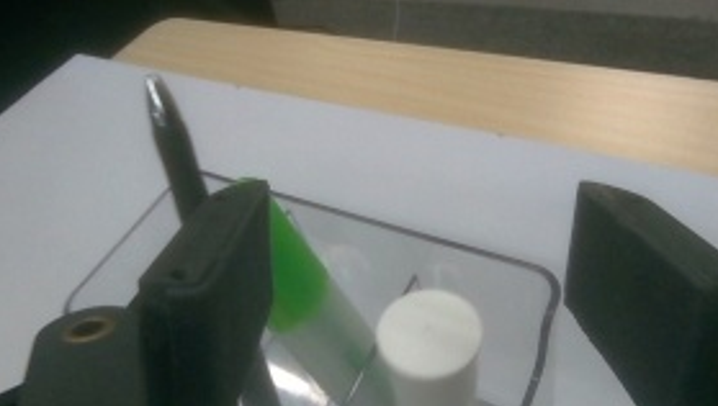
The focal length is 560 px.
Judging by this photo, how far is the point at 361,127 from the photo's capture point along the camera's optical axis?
34.9cm

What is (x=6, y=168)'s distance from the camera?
40.9 centimetres

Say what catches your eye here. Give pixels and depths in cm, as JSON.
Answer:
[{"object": "white marker", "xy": [431, 353], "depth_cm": 13.6}]

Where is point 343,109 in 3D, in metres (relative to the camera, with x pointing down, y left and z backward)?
(-0.062, 0.010, -0.365)

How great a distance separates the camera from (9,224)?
0.365 m

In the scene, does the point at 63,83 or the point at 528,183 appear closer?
the point at 528,183

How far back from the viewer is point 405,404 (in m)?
0.142

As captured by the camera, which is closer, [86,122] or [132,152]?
[132,152]

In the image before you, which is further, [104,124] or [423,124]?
[104,124]

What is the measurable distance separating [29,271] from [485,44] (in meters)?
1.399

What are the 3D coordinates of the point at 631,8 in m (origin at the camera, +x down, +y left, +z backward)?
(-0.529, -0.742, -1.481)

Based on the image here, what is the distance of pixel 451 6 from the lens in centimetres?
169.0

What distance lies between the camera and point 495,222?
276 mm

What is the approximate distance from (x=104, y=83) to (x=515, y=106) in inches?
12.93

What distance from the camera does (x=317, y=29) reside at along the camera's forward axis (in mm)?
1787

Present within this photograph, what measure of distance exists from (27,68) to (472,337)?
115.2 cm

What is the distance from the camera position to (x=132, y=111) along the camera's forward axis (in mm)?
421

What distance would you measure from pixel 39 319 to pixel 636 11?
1.588 meters
